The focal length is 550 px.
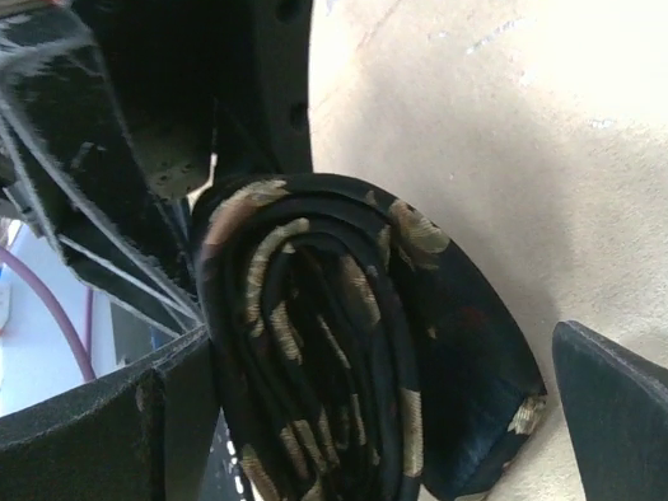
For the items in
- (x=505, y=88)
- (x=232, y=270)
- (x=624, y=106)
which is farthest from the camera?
(x=505, y=88)

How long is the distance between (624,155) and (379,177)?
11.2cm

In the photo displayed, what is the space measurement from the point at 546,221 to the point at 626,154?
32mm

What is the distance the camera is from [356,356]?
155mm

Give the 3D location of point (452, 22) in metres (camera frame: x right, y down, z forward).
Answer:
(0.050, -0.095, 0.229)

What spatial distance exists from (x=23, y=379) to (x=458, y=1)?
2.233ft

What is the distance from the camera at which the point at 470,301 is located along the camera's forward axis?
0.502 feet

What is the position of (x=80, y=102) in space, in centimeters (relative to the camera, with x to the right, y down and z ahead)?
(-5.5, -3.2, 12.9)

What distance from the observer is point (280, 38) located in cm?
15.3

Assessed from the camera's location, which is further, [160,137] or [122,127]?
[160,137]

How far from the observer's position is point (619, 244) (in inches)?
6.12

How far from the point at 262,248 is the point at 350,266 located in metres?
0.025

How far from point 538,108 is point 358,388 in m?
0.113

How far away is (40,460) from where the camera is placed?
74 mm

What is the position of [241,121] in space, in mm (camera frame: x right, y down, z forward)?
(-28, -39, 174)

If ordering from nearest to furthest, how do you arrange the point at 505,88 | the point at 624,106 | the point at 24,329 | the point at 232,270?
the point at 232,270
the point at 624,106
the point at 505,88
the point at 24,329

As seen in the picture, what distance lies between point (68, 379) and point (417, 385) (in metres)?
0.497

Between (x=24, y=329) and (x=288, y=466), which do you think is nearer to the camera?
(x=288, y=466)

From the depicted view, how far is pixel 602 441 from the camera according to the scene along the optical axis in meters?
0.107

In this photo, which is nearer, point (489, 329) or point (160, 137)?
point (489, 329)

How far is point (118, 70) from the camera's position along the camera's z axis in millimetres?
149

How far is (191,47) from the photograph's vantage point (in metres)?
0.159

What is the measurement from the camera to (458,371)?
0.162 meters
